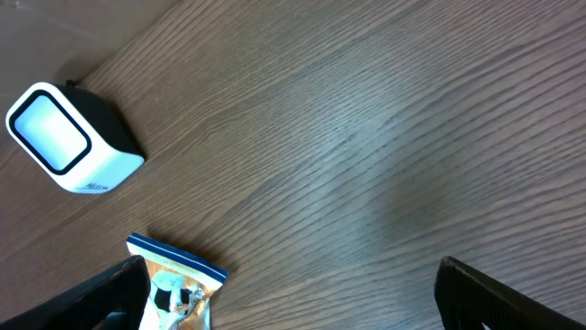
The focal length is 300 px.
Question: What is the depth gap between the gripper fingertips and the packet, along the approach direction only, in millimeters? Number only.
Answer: 176

